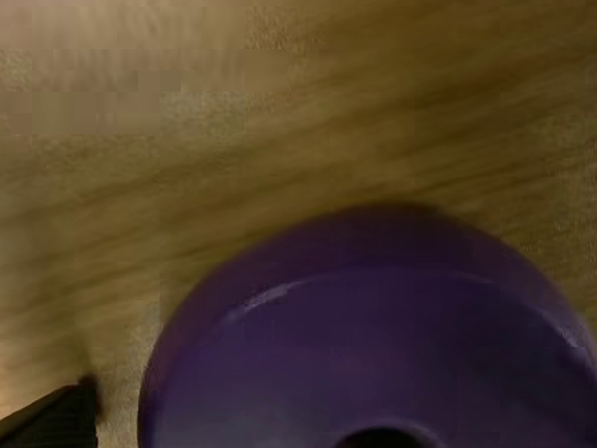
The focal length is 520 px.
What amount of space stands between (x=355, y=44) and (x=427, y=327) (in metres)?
0.042

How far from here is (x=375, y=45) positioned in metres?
0.075

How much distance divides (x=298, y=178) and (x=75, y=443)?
0.052 m

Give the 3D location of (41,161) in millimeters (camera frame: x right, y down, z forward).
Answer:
(-39, -9, 82)

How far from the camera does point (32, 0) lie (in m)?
0.074

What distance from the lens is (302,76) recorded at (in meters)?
0.077

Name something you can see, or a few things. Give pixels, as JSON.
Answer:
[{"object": "purple ring", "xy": [255, 427]}]

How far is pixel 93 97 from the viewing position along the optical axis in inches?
3.08

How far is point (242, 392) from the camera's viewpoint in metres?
0.075

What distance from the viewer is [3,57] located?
76 millimetres

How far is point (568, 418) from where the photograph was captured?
76 mm

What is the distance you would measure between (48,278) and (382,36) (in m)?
0.067

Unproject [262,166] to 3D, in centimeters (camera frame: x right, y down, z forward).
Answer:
(-0.5, -0.9, 8.2)

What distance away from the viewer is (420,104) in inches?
3.09

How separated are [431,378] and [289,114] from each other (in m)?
0.044
